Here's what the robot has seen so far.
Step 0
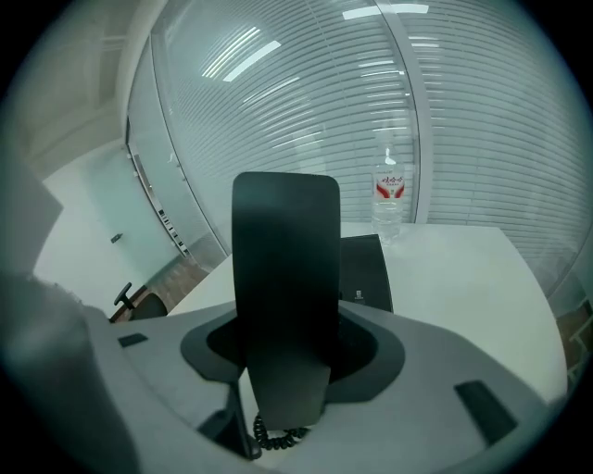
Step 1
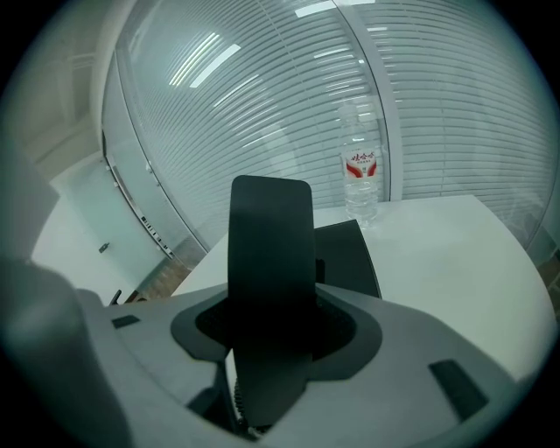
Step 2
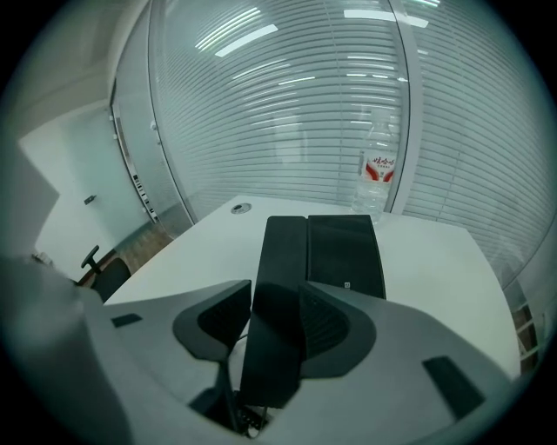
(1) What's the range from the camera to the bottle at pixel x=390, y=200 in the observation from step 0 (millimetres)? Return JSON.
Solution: {"result_mm": 228}
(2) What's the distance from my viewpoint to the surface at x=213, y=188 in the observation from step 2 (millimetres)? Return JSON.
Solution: {"result_mm": 593}
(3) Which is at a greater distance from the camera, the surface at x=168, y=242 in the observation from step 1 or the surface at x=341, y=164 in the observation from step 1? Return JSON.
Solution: {"result": "surface at x=168, y=242 in the observation from step 1"}
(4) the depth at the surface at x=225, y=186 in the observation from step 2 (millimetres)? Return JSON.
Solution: {"result_mm": 553}
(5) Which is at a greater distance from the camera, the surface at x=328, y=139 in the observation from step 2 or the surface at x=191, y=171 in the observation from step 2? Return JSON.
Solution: {"result": "surface at x=191, y=171 in the observation from step 2"}
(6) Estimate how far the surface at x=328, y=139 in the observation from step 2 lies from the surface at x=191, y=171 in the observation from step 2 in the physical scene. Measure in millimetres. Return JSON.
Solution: {"result_mm": 653}
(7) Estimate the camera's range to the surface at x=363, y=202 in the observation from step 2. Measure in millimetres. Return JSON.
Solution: {"result_mm": 223}
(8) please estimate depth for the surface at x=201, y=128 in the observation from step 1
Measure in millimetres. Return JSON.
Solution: {"result_mm": 379}
